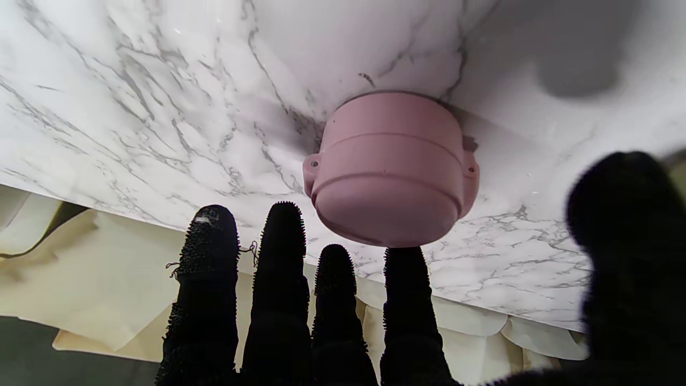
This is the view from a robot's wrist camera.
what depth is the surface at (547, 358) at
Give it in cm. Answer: ~73.4 cm
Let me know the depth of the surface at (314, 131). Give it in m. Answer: ~0.148 m
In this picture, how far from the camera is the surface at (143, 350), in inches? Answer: ~15.3 in
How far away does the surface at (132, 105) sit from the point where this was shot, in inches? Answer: ~6.1 in
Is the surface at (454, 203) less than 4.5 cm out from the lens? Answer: No
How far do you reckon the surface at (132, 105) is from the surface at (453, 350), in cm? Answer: ~71.3 cm
